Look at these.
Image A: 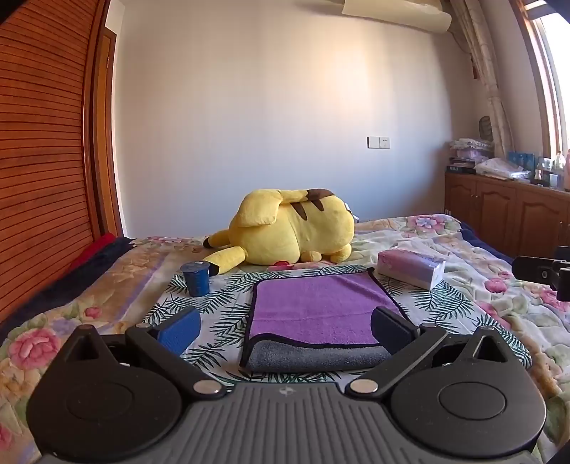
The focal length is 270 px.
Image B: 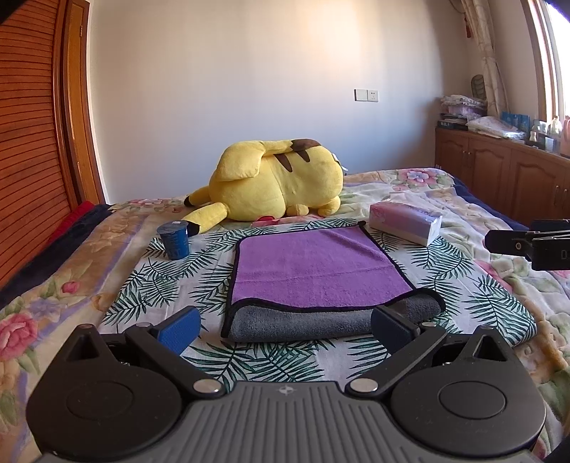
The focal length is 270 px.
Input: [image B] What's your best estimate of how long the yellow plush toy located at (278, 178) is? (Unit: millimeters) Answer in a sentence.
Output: The object referred to as the yellow plush toy located at (278, 178) is roughly 371mm long.
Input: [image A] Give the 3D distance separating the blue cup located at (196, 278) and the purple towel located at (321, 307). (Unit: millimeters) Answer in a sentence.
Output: The distance from the blue cup located at (196, 278) to the purple towel located at (321, 307) is 268mm.
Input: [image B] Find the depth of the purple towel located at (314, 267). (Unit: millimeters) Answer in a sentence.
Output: Along the camera's viewing axis, the purple towel located at (314, 267) is 451mm out.
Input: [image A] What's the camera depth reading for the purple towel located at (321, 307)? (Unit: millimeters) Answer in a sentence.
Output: Relative to the camera, the purple towel located at (321, 307) sits at a depth of 492mm.
